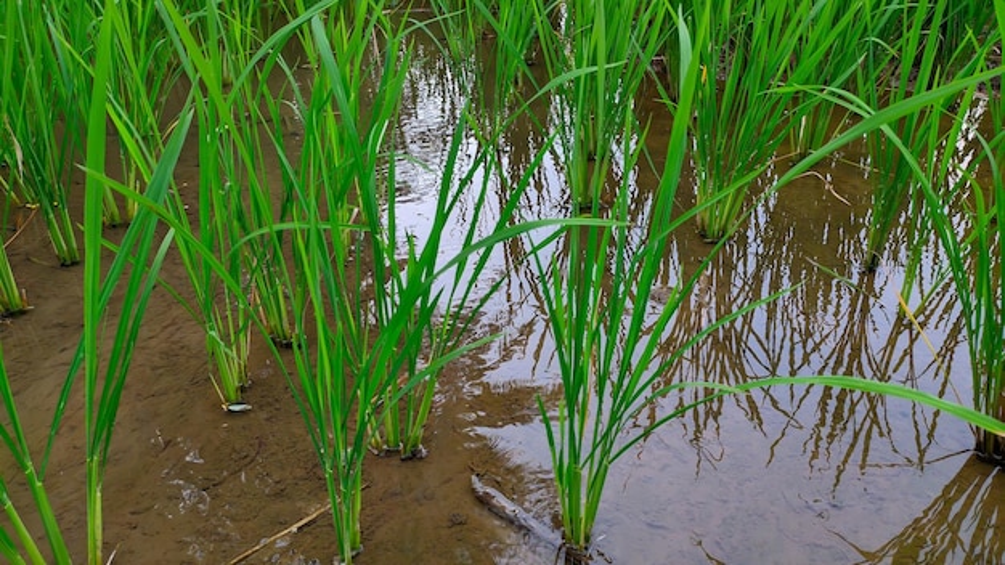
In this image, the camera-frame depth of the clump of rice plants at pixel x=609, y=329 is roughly 105.6 cm.
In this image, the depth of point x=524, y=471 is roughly 118.0 cm.
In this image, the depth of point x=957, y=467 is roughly 116.9 cm.
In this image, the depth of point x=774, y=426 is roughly 122.6 cm.
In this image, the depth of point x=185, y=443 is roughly 120.6 cm.
